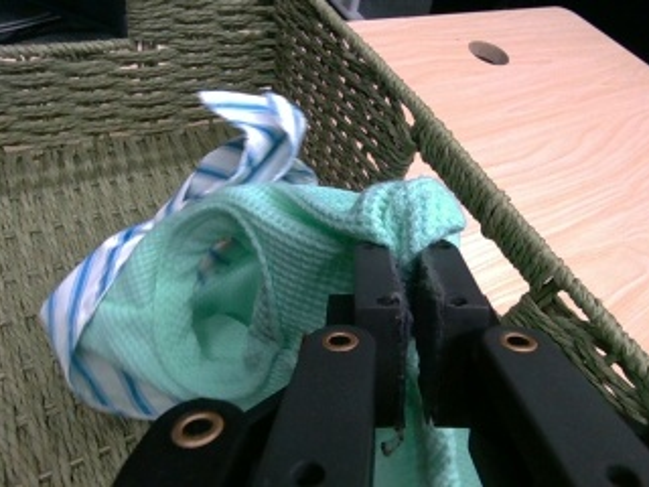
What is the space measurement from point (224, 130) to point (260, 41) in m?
0.07

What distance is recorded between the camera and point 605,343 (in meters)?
0.14

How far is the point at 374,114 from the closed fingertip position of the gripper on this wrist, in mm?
125

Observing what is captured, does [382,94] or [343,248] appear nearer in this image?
[343,248]

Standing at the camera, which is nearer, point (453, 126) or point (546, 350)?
point (546, 350)

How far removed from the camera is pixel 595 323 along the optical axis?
0.449 ft

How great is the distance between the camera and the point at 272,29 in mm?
285

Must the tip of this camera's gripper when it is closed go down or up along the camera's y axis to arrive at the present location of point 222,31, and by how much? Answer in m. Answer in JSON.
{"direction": "up", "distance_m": 0.137}

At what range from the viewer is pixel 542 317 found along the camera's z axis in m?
0.16

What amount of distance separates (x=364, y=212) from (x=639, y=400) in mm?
112

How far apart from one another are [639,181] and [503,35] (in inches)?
9.78

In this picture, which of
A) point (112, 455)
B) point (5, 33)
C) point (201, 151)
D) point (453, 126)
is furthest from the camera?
point (5, 33)

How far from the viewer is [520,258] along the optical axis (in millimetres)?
158

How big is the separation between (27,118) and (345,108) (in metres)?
0.19

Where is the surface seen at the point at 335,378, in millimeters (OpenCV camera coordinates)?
(2, 19, 63)

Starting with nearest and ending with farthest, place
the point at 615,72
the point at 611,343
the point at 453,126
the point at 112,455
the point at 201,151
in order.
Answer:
the point at 611,343 → the point at 112,455 → the point at 201,151 → the point at 453,126 → the point at 615,72

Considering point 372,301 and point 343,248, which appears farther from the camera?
point 343,248

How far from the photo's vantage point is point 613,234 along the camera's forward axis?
0.34m

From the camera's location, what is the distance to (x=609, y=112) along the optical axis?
457mm

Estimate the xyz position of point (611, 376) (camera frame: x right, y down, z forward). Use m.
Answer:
(0.095, 0.044, 0.138)

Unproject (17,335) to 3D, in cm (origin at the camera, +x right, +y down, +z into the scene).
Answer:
(-14.3, 4.3, 21.7)

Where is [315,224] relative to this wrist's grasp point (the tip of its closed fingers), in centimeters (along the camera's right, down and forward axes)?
(-2.2, -1.1, 0.2)

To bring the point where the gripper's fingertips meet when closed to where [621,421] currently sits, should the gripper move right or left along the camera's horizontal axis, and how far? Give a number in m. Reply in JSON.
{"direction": "right", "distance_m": 0.017}

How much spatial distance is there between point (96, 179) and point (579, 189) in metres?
0.37

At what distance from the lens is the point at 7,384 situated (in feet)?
0.67

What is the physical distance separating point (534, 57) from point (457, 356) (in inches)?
21.07

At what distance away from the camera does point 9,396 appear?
20.0 centimetres
